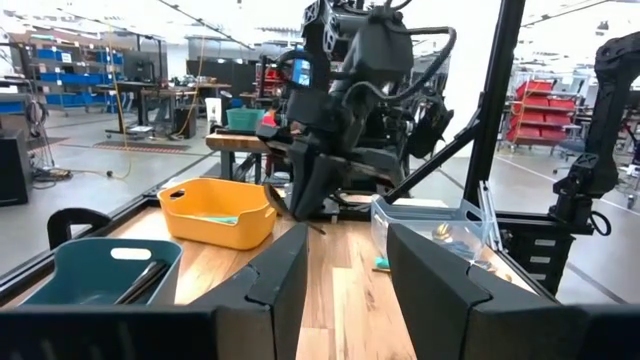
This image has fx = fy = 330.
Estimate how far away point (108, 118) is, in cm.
540.6
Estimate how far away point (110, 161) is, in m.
3.953
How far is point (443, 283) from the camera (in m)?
0.069
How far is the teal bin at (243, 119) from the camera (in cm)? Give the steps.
Real span: about 20.0 cm
Edge pixels: (227, 119), (261, 119)
Apparent span = 261 - 227 = 34 px
Depth = focal length * real span / apparent span = 330 * 20.0 / 34 = 194.1 cm
